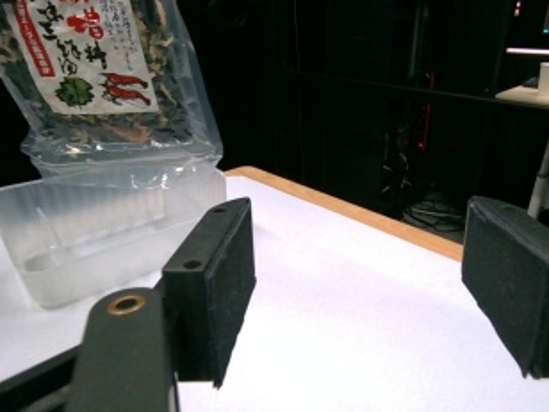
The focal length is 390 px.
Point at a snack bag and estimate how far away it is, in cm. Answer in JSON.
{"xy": [88, 43], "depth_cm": 32.5}
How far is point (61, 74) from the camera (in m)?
0.339
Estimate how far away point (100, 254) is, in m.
0.391
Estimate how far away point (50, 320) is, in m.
0.369
